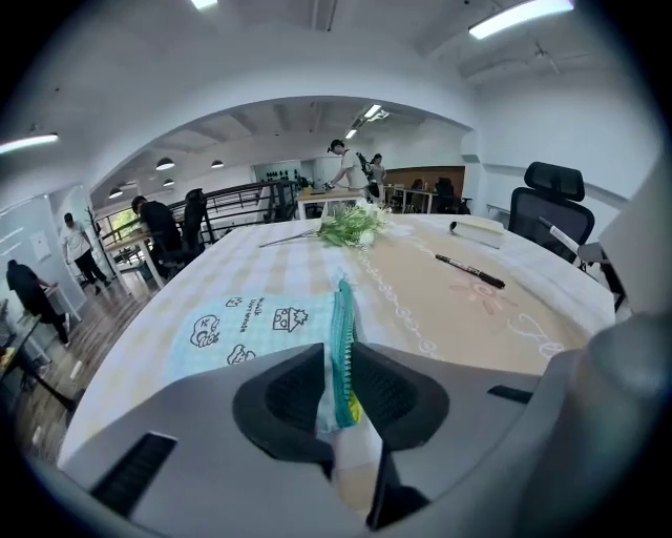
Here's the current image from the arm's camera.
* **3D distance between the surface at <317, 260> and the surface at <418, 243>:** 10.2 inches.
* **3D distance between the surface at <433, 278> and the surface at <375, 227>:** 7.5 inches.
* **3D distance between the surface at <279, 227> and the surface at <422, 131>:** 204.3 inches.
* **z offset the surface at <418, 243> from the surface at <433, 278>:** 5.4 inches.
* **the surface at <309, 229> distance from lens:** 20.1 inches.
